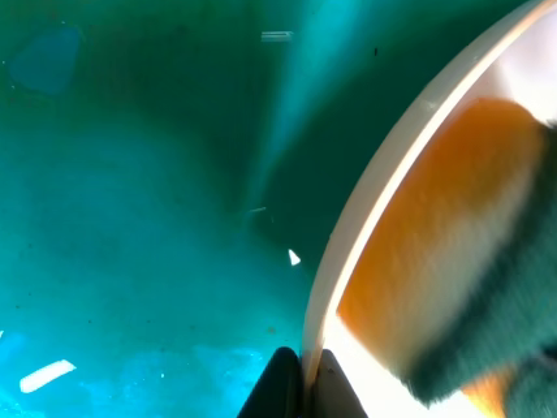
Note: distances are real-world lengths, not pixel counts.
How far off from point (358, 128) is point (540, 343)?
76 millimetres

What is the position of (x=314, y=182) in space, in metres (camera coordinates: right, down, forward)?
(0.012, -0.008, 0.138)

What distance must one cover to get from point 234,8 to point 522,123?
7.5cm

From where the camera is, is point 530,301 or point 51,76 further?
point 51,76

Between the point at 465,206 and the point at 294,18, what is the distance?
6.8cm

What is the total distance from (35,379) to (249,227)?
10.6 cm

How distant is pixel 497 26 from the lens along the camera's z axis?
11.5 centimetres

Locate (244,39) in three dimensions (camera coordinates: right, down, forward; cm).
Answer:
(-0.9, -4.5, 11.4)

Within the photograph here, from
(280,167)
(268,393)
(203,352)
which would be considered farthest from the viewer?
(203,352)

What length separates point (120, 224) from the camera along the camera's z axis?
13.7 cm

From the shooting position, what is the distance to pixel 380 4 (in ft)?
0.37

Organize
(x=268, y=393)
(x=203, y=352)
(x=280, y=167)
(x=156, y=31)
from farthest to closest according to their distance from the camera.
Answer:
(x=203, y=352)
(x=280, y=167)
(x=156, y=31)
(x=268, y=393)

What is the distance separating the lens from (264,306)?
162 millimetres

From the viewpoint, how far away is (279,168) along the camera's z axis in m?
0.13

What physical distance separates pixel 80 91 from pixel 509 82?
114 millimetres

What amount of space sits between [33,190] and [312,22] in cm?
9.4

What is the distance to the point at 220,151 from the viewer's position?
0.13 metres

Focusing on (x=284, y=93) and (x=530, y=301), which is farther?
(x=284, y=93)

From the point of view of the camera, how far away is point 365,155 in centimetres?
13.5

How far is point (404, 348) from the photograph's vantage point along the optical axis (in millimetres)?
85

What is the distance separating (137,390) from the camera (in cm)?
17.7

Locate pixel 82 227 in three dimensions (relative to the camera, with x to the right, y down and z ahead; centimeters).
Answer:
(-6.1, 0.6, 13.7)

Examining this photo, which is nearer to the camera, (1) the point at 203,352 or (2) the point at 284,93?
(2) the point at 284,93
